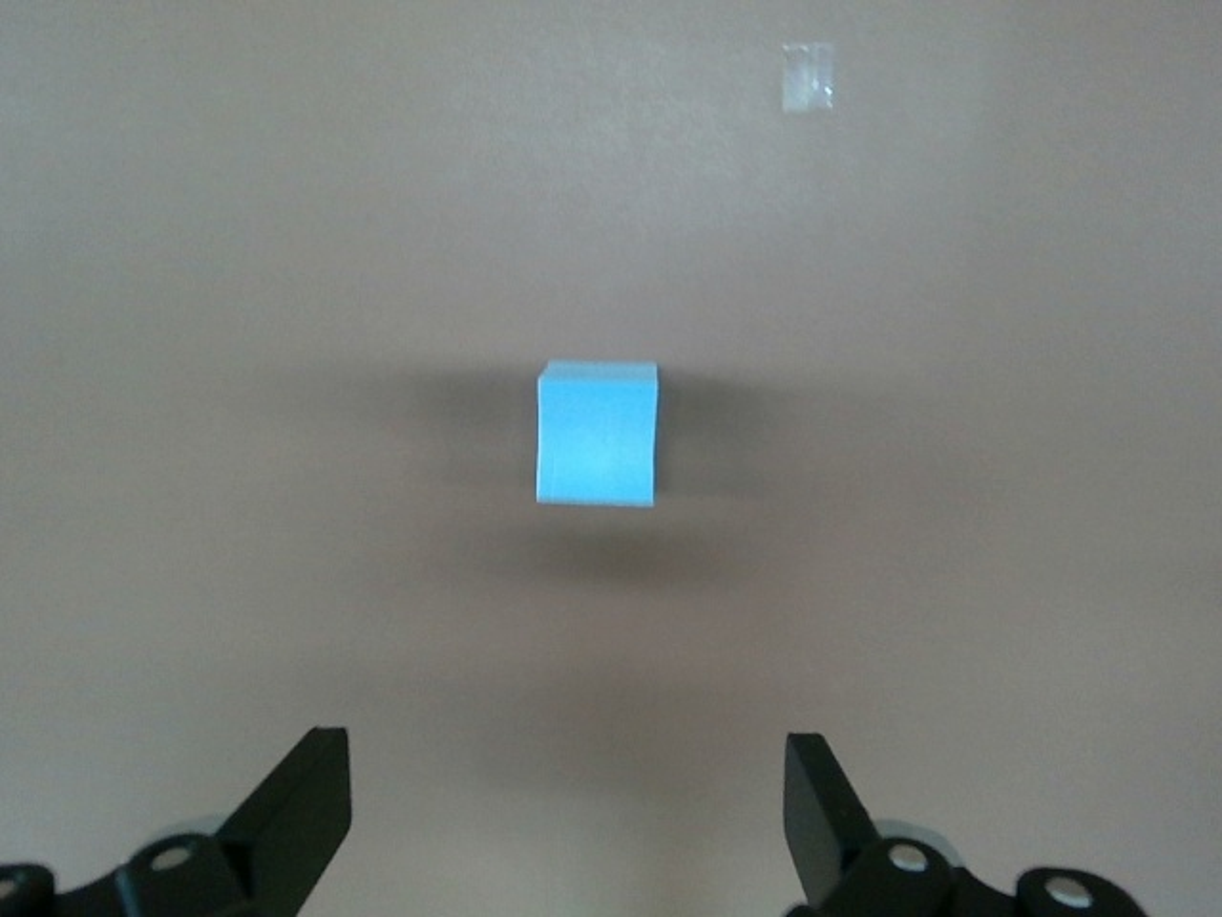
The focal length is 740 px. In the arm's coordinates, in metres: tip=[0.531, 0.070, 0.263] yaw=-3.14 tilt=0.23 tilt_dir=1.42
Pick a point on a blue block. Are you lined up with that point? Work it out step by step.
Blue block: pixel (596, 434)
Where the gripper would land: (609, 467)
Offset right in the picture ~ -0.006 m
Offset up in the picture ~ 0.015 m
Picture right, in the arm's axes = (cos(yaw), sin(yaw)) = (cos(-3.14), sin(-3.14)) = (-1.000, -0.002)
Picture up, in the arm's axes = (-sin(yaw), cos(yaw)) = (0.002, -1.000)
Move = offset right * picture right + offset up * picture up = -0.006 * (-1.000, -0.002) + 0.015 * (0.002, -1.000) = (0.006, -0.015) m
Target = tip + move = (0.531, 0.070) + (0.006, -0.015) = (0.537, 0.055) m
Length of the move = sqrt(0.006**2 + (-0.015)**2) = 0.016 m
Lined up (within 0.02 m)? 0.016 < 0.02, so yes
